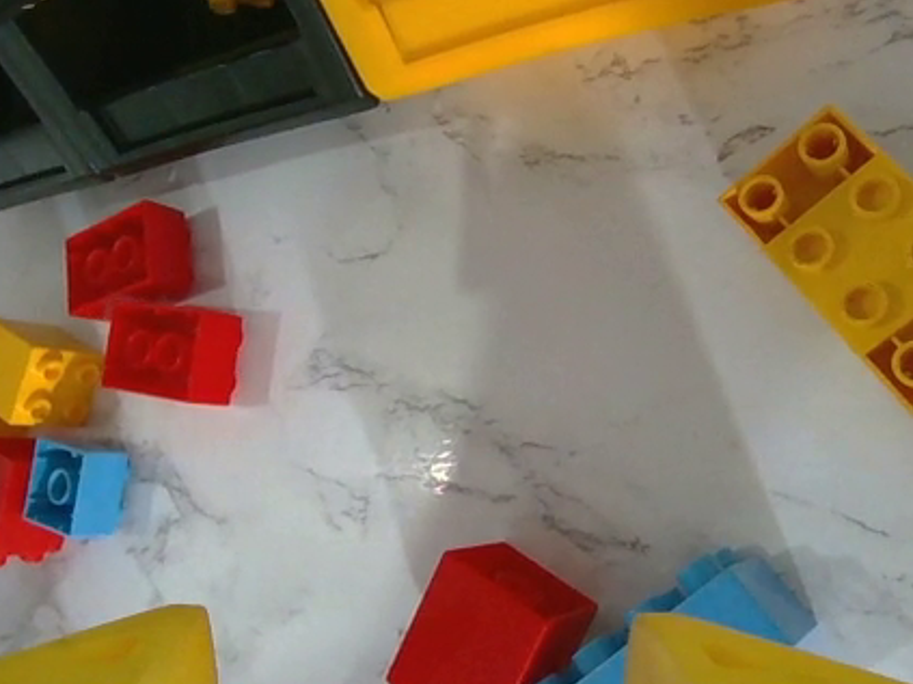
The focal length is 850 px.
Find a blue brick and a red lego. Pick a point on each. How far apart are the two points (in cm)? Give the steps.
Blue brick: pixel (78, 482), depth ≈ 30.6 cm
Red lego: pixel (499, 622), depth ≈ 19.9 cm
Offset in the image plane ≈ 14.2 cm
Depth offset = 30.6 - 19.9 = 10.7 cm
Total distance = √(offset in the image plane² + depth offset²) = √(14.2² + 10.7²) = 17.8 cm
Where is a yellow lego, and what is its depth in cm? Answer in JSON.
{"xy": [879, 255], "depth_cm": 17.6}
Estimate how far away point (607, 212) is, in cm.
23.2
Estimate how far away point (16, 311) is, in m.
0.384
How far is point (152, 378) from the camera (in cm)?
29.6
